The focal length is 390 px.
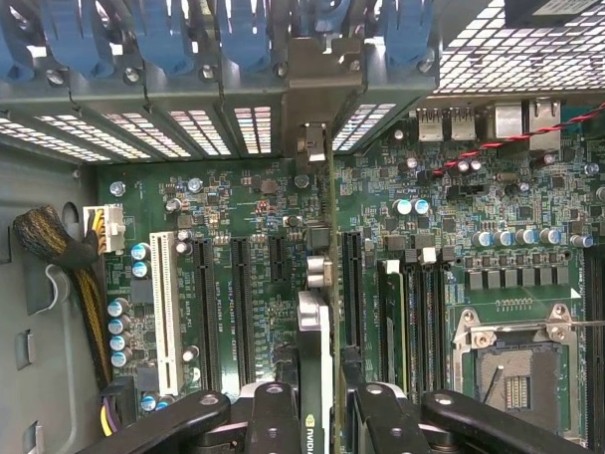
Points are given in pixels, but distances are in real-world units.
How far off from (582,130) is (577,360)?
0.447ft

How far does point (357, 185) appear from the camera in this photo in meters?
0.22

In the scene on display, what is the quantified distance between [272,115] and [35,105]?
69 mm

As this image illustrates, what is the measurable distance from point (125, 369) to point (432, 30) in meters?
0.21

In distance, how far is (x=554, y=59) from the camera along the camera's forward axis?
151mm

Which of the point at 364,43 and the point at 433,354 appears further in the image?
the point at 433,354

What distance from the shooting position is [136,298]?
209 millimetres

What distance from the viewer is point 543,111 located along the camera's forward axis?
0.20m

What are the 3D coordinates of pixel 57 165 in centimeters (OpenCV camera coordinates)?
(-11.7, -2.9, 18.4)

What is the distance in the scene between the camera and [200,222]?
0.22 metres

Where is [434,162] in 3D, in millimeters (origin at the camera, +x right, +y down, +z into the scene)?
(75, -36, 223)

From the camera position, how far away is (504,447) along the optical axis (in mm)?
82

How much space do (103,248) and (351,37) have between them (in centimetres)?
15.0

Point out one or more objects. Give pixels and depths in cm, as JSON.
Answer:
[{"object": "open processor socket", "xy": [512, 373], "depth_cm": 22.7}, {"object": "motherboard", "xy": [250, 199], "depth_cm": 21.8}, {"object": "gpu", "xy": [317, 319], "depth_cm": 14.3}]

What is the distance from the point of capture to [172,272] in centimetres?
20.8

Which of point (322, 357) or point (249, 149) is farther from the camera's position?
point (249, 149)

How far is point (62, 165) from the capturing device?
18.7 centimetres

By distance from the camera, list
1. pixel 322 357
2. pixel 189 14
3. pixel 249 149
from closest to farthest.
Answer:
pixel 189 14
pixel 322 357
pixel 249 149
